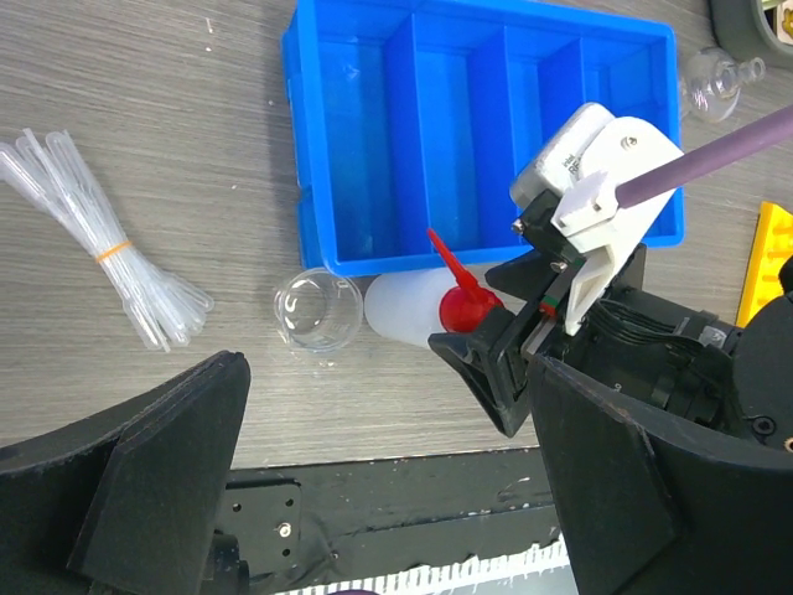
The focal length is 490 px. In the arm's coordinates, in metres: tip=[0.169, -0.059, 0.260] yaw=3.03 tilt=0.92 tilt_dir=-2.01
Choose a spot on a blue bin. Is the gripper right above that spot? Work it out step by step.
Blue bin: pixel (384, 167)
Spot straight below the gripper: (262, 317)
Error right in the image ≈ 0.101 m
Error up in the image ≈ 0.124 m
Image right, in the arm's axes = (cos(yaw), sin(yaw)) = (cos(3.03), sin(3.03)) = (-0.994, 0.111)
Image up, in the arm's axes = (-sin(yaw), cos(yaw)) = (-0.111, -0.994)
Move = error right * image right + error up * image up = 0.101 * (-0.994, 0.111) + 0.124 * (-0.111, -0.994) = (-0.114, -0.112) m
Target = tip + move = (0.169, -0.059) + (-0.114, -0.112) = (0.055, -0.171) m
Distance to move = sqrt((-0.114)^2 + (-0.112)^2) = 0.160 m
Lined up (within 0.02 m)? 0.160 >= 0.02, so no
